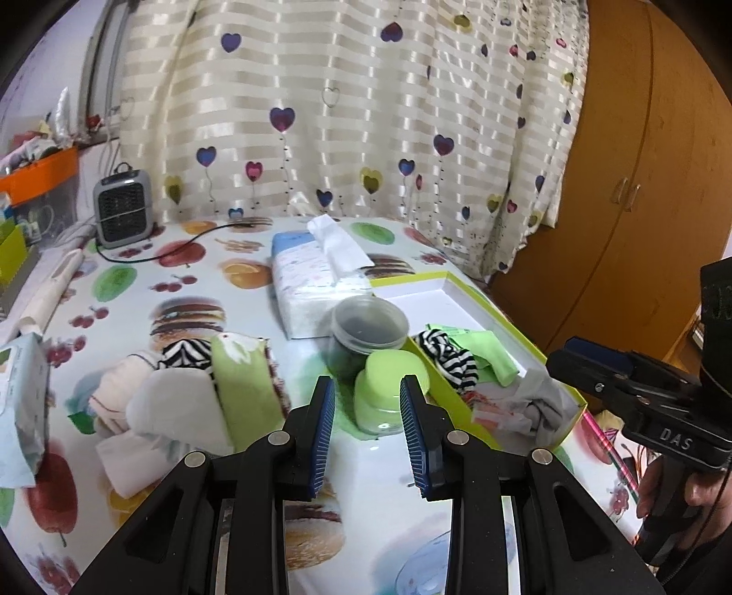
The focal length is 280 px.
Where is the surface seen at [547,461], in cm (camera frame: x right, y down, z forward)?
(5.2, 4.3, 6.0)

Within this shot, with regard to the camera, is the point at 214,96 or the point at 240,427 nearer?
the point at 240,427

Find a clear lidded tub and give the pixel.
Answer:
[366,329]

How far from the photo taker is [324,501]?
0.169 m

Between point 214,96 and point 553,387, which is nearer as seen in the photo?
point 553,387

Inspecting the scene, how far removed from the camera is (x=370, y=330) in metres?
0.237

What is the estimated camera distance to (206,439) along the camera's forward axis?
0.135 meters

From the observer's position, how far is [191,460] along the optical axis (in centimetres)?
6.1

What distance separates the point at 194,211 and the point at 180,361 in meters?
0.510

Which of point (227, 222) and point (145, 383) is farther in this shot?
point (227, 222)

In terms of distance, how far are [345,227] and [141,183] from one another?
411 millimetres

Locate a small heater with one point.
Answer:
(123, 209)

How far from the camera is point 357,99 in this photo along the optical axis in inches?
20.87

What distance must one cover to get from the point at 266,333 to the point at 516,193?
3.097 feet

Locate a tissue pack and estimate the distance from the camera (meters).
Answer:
(314, 280), 0.264 meters

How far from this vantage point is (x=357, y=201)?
2.385 ft

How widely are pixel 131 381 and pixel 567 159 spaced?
4.004 ft

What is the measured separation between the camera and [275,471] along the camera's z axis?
0.214ft

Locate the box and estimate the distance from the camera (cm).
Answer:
[461, 293], 39.9 cm

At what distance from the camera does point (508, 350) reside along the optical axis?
0.340 metres

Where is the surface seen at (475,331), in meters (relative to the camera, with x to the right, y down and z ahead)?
(0.148, 0.027, 0.358)

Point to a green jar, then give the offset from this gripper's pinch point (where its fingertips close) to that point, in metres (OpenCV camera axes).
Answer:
(388, 389), offset (0.016, 0.020, 0.060)
